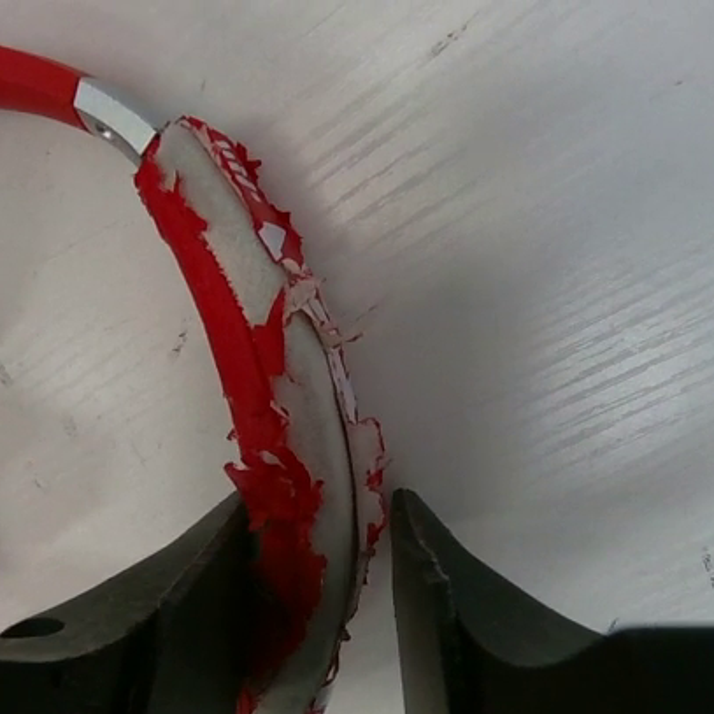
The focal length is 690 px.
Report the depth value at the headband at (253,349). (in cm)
Depth: 11.5 cm.
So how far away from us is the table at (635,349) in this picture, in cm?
13.1 cm or so.
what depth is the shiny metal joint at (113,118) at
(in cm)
The shiny metal joint at (113,118) sits about 11.8 cm away.
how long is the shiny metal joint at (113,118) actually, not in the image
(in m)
Maybe 0.016 m.
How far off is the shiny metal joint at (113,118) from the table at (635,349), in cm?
They're about 10.4 cm apart.
